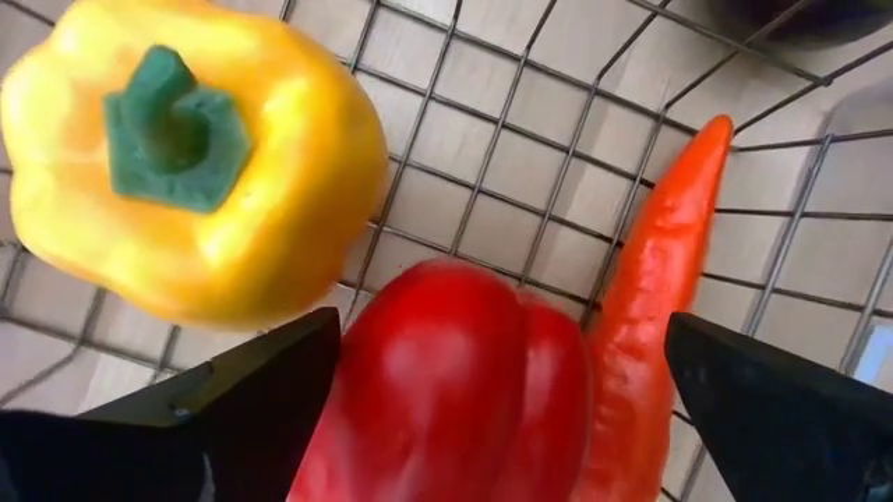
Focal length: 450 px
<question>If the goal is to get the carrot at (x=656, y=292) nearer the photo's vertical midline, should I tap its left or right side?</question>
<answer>Right.</answer>
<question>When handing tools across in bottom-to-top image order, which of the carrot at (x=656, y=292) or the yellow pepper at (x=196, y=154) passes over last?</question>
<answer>The yellow pepper.</answer>
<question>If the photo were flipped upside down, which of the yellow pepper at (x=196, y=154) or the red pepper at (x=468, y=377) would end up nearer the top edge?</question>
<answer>The red pepper.</answer>
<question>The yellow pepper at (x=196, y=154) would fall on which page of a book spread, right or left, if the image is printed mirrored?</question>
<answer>Right.</answer>
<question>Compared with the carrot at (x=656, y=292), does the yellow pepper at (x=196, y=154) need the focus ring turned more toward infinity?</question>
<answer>No.</answer>
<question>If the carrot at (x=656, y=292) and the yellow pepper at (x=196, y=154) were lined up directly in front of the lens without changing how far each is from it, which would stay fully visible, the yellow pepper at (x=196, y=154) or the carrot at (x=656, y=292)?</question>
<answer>The yellow pepper.</answer>
